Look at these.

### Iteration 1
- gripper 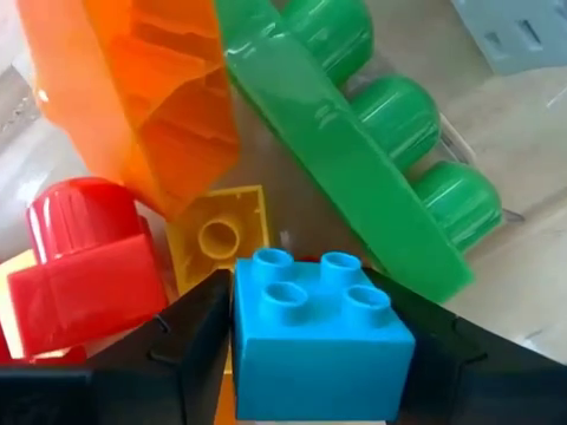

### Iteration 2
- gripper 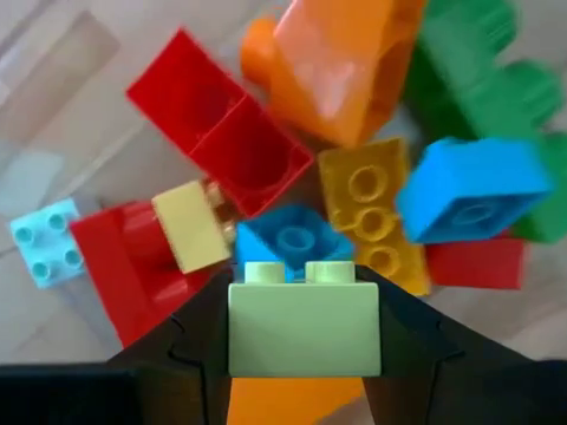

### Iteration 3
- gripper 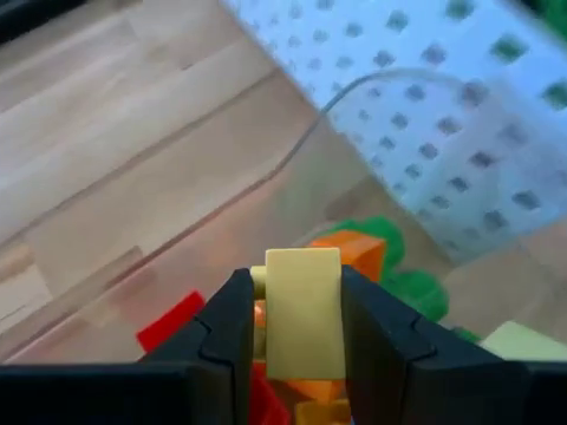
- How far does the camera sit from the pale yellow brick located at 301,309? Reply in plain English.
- It's 0.090 meters away.
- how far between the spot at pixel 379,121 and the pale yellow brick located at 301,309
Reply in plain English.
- About 0.131 meters, straight-line.
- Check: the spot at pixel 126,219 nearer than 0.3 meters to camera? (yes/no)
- Yes
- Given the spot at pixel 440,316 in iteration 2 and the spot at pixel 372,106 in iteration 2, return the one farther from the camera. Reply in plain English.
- The farther one is the spot at pixel 372,106 in iteration 2.
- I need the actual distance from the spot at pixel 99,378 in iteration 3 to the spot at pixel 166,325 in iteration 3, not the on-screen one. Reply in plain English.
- I'd say 0.128 meters.
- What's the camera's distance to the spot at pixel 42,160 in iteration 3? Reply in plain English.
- Close to 0.228 meters.
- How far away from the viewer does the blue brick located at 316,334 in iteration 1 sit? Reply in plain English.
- About 0.069 meters from the camera.
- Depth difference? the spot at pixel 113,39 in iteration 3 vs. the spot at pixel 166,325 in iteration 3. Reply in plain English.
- 0.110 meters farther.
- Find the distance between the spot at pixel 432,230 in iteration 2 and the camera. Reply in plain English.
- Its depth is about 0.133 meters.
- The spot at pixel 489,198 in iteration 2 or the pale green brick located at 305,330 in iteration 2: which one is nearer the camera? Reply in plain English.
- I'd say the pale green brick located at 305,330 in iteration 2.
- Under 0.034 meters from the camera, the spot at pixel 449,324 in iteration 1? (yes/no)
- No
